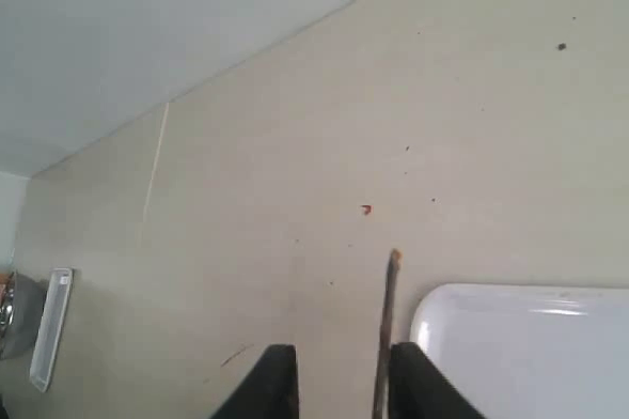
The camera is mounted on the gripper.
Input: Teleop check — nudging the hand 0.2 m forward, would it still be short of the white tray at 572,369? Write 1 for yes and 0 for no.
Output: 0
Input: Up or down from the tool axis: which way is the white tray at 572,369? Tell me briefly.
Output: The gripper should go down.
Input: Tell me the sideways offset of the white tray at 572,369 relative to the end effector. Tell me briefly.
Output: That's 0.118 m to the right.
